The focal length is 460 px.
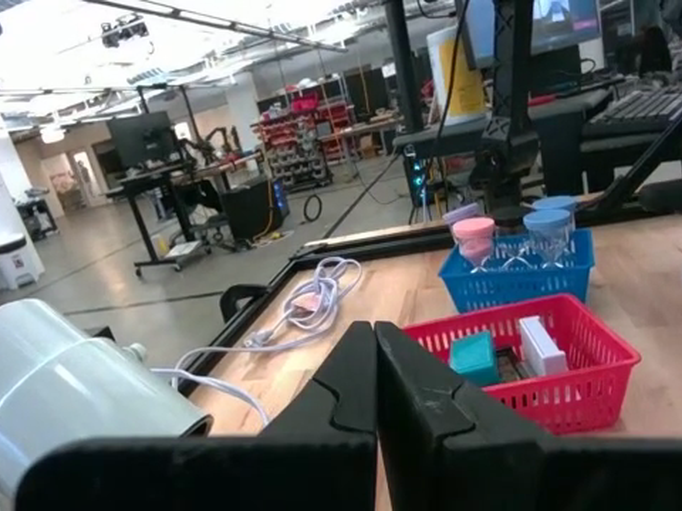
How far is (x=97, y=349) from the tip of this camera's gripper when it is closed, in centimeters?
25.2

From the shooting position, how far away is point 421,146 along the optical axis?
1124mm

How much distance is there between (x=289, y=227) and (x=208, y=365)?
3930 mm

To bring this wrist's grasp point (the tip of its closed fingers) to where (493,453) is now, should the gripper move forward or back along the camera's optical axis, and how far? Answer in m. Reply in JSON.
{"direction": "back", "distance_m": 0.062}

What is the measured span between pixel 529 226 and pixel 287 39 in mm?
4911

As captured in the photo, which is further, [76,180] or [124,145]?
[76,180]

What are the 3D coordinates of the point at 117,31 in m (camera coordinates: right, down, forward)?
(-2.221, -2.221, 4.518)

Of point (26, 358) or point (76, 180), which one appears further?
point (76, 180)

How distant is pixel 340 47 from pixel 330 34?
0.170 metres

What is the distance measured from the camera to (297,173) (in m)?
5.184

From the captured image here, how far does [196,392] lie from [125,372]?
217 millimetres

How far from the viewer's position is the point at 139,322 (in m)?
3.145

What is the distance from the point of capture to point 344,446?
36mm

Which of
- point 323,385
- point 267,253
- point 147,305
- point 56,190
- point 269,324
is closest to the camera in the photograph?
point 323,385

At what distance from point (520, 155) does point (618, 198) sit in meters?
0.156

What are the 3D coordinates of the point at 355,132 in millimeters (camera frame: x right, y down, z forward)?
(157, -1298, 4879)

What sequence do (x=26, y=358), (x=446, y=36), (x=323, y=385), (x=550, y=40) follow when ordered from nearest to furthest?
1. (x=323, y=385)
2. (x=26, y=358)
3. (x=446, y=36)
4. (x=550, y=40)

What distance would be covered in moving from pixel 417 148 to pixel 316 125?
4.051 metres

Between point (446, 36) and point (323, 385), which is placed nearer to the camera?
point (323, 385)

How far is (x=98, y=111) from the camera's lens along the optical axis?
4.879 m

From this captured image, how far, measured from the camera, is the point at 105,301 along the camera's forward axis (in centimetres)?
382.2

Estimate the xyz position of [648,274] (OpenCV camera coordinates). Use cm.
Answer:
(33.3, 2.1, 49.7)

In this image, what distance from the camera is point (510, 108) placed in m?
0.630

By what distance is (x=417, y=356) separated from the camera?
0.085m

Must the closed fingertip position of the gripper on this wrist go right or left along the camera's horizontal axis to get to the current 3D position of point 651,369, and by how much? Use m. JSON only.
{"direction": "right", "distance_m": 0.234}

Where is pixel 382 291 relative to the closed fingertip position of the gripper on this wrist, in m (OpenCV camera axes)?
(0.049, 0.030, 0.527)

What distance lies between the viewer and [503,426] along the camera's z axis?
0.061 m
